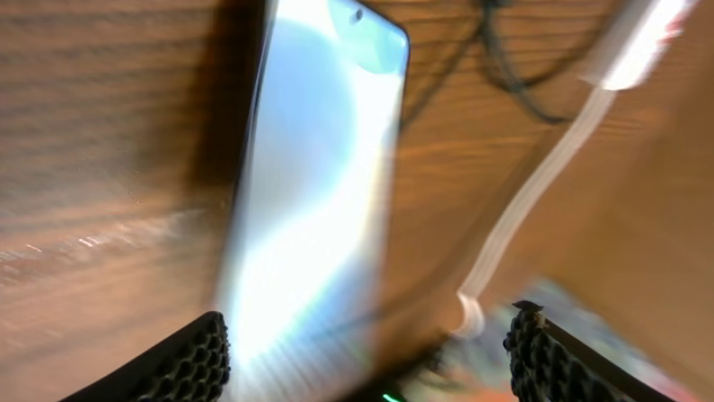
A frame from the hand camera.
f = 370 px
nearer to lens (the surface at column 644, row 121 / the surface at column 440, row 236)	the surface at column 440, row 236
dist the surface at column 644, row 121 to the surface at column 440, row 236	45.6 centimetres
farthest of the surface at column 339, row 293 and the surface at column 71, row 72	the surface at column 339, row 293
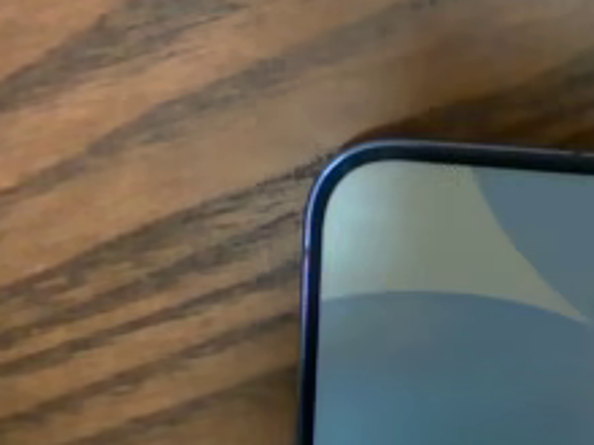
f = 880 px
dist the surface at column 360, row 9 to the surface at column 149, row 424	5.7 centimetres
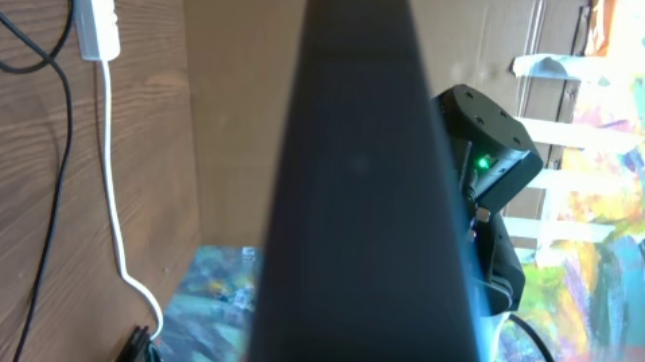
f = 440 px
dist the surface at column 155, row 218 to the surface at column 566, row 331	112.4 centimetres
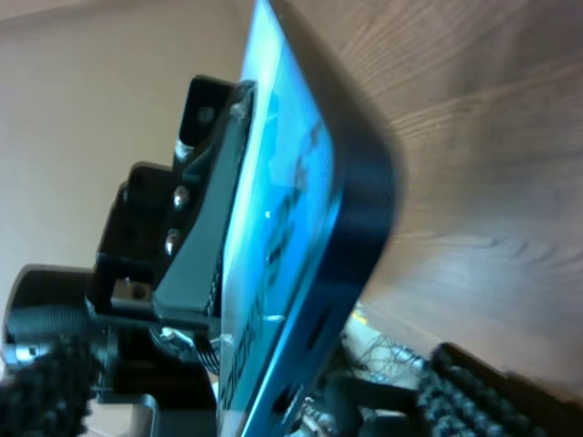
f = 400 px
dist the surface at column 119, row 169 to the surface at column 463, row 30	62.8 centimetres
